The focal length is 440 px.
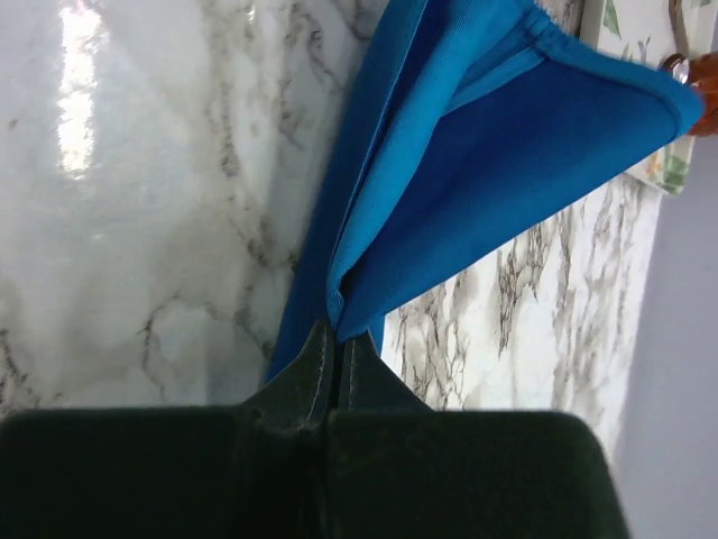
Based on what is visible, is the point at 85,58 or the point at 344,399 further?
the point at 85,58

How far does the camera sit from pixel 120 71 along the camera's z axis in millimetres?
127

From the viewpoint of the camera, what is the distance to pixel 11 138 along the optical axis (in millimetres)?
113

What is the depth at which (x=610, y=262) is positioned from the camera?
42.6cm

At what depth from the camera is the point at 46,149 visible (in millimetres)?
118

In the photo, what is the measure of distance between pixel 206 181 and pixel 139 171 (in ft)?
0.07

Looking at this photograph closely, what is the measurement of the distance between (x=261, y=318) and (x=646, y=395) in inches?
21.43

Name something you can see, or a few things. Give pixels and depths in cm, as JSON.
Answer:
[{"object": "cloth", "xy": [494, 168], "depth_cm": 14.9}]

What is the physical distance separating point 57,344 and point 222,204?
0.214 feet

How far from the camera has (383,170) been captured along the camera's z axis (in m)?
0.14

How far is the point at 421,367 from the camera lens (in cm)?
24.3

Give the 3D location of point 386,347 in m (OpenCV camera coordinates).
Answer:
(0.012, 0.038, 0.221)

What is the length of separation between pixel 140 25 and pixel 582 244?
1.164 ft

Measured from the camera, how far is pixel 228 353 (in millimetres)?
162

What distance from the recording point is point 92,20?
0.12m

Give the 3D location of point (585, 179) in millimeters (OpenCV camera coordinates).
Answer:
(73, -30, 144)

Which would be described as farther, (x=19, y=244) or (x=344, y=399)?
(x=19, y=244)
